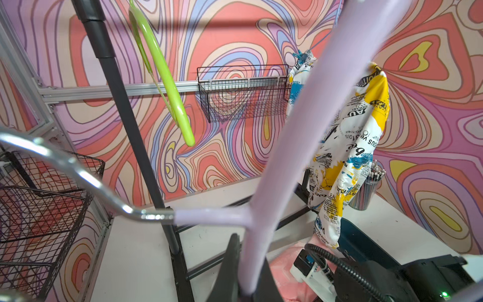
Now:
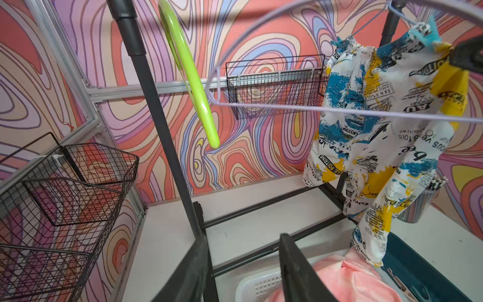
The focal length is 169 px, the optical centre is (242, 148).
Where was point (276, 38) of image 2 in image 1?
[244, 47]
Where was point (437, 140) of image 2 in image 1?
[370, 138]
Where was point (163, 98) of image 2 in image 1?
[131, 100]
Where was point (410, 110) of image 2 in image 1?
[352, 114]
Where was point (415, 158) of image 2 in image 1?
[356, 153]
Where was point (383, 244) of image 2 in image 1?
[337, 228]
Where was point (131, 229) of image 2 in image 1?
[93, 242]
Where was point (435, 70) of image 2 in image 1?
[367, 83]
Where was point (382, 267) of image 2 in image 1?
[338, 248]
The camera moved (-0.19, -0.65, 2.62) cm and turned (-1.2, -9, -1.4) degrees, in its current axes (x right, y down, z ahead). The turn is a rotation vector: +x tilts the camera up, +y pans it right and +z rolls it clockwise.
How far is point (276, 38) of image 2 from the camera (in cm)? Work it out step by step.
In image 1: (244, 47)
Lens distortion: small, but non-square pixels can throw off triangulation
Depth ≈ 58.7 cm
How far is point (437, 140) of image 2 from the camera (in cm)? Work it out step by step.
In image 1: (370, 138)
Lens distortion: small
With the camera's turn undone = (370, 138) rotated by (1.2, 9, 1.4) degrees = (418, 137)
Shift in x = 418 − 437 = -19 px
Pixels from centre = 418 − 242 = 176 px
Depth = (focal length × move right − pixels from centre × move ahead) / shift = (169 × (-0.19) − 176 × 2.62) / (-19) = (-32.11 − 461.12) / (-19) = -493.23 / (-19) = 26.0 cm
